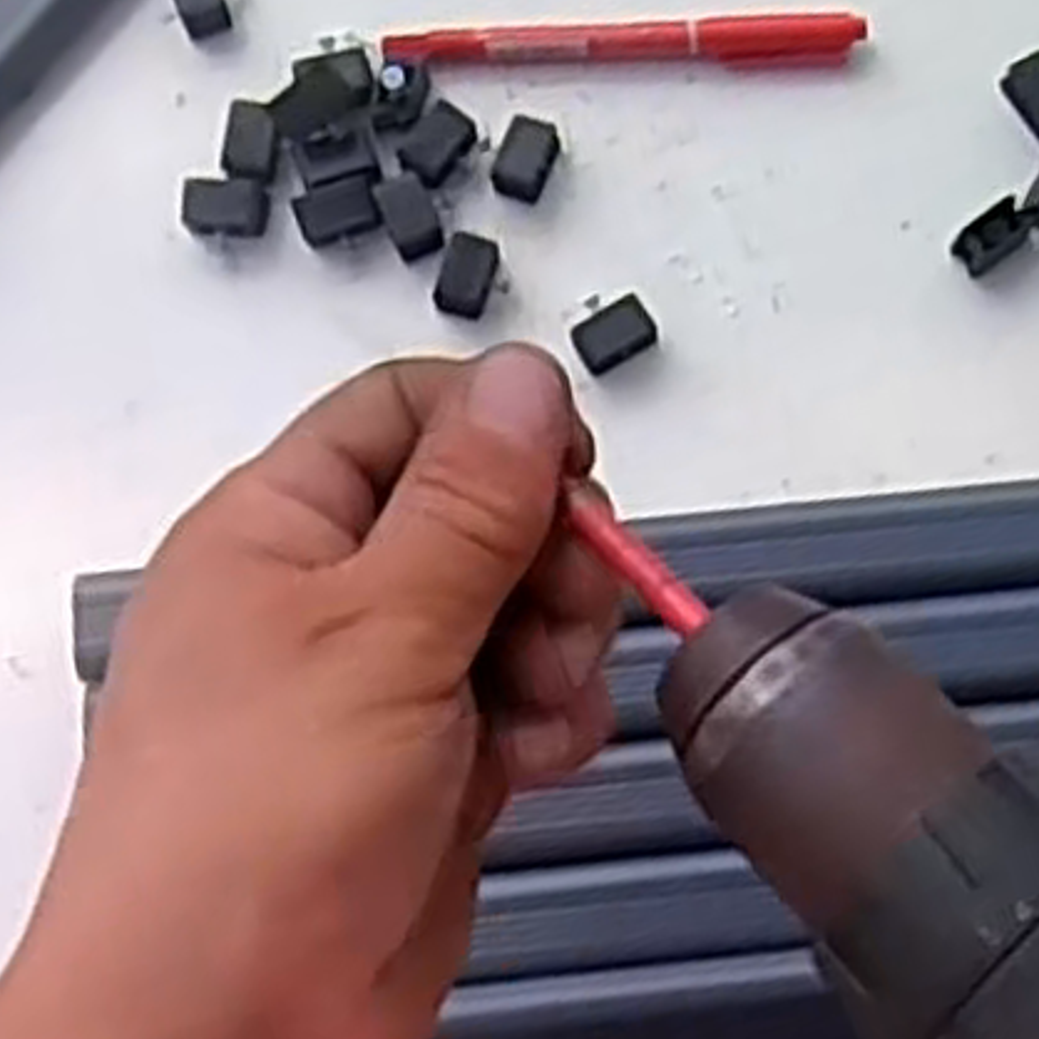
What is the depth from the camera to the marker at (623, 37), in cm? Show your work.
Edges: (379, 41), (867, 37)
True span across the view: about 14.2 cm
Span in pixels = sqrt((867 - 379)^2 + (41 - 37)^2) = 488 px
Focal length: about 1800 px
Distance from the camera = focal length * true span / span in pixels = 1800 * 14.2 / 488 = 52.4 cm
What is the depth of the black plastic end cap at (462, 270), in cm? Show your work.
Edges: (478, 234), (455, 319)
True span across the view: about 2.5 cm
Span in pixels = sqrt((478 - 455)^2 + (319 - 234)^2) = 88 px
Distance from the camera = focal length * true span / span in pixels = 1800 * 2.5 / 88 = 51.1 cm
